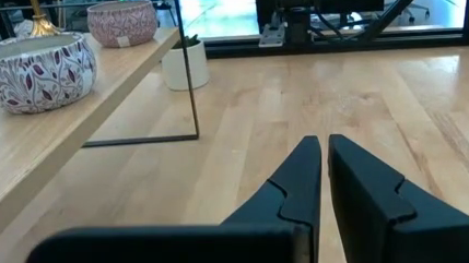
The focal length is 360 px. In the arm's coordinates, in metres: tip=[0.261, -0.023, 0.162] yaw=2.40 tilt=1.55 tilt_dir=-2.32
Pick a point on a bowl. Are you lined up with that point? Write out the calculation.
Bowl: at (35, 70)
Going straight down, the gripper lands: below the picture
Error right in the picture ~ -0.151 m
Error up in the picture ~ 0.089 m
Picture right, in the arm's axes = (cos(yaw), sin(yaw)) = (cos(2.40), sin(2.40)) = (-0.737, 0.675)
Picture up, in the arm's axes = (-sin(yaw), cos(yaw)) = (-0.675, -0.737)
Move = error right * picture right + error up * picture up = -0.151 * (-0.737, 0.675) + 0.089 * (-0.675, -0.737) = (0.051, -0.168) m
Target = tip + move = (0.261, -0.023) + (0.051, -0.168) = (0.312, -0.191) m
Length of the move = sqrt(0.051**2 + (-0.168)**2) = 0.176 m
Lined up (within 0.02 m)? 0.176 >= 0.02, so no
